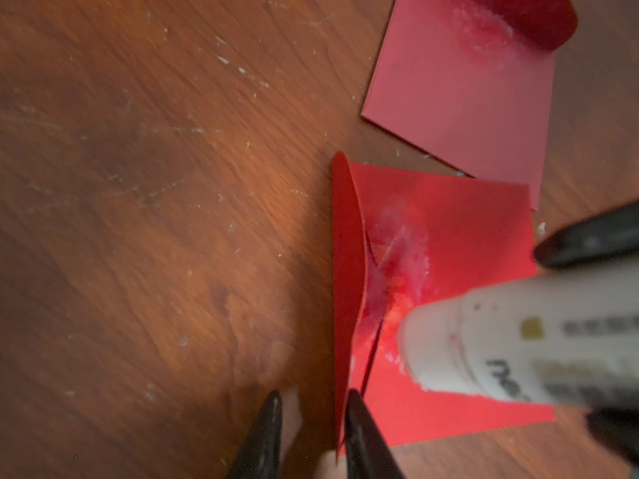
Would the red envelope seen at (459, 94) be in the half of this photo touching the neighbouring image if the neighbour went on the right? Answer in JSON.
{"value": "yes"}
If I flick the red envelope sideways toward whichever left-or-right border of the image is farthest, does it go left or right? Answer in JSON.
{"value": "left"}
